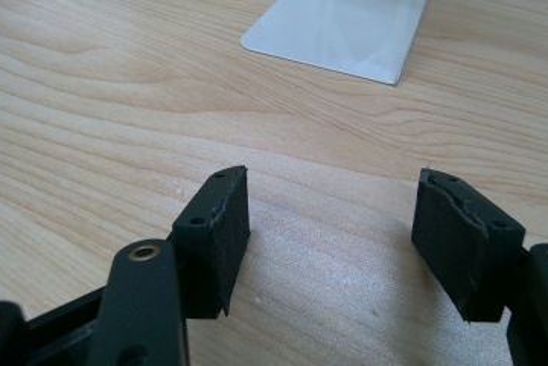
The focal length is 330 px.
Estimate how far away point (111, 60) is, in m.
0.162
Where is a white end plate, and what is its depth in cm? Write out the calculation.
Location: (344, 35)
Edges: (241, 41), (411, 41)
Span in the image = 411 - 241 = 170 px
Real span ≈ 8.9 cm
Distance from the camera = focal length · real span / span in the image = 330 · 8.9 / 170 = 17.3 cm
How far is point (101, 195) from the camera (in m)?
0.115
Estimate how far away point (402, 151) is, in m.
0.129
